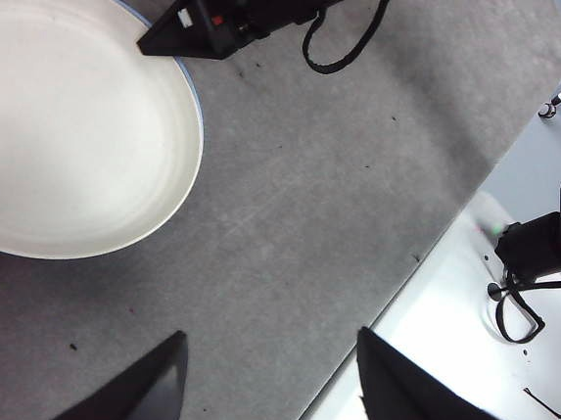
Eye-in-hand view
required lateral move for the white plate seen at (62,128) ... left
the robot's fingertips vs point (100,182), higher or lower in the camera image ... lower
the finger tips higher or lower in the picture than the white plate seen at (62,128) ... lower
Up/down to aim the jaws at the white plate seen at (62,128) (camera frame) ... up
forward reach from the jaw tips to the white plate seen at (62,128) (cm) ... 21.1
